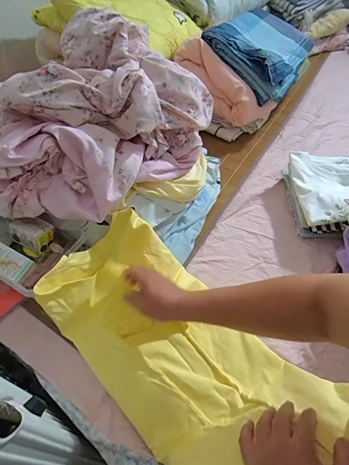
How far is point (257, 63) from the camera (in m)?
0.886
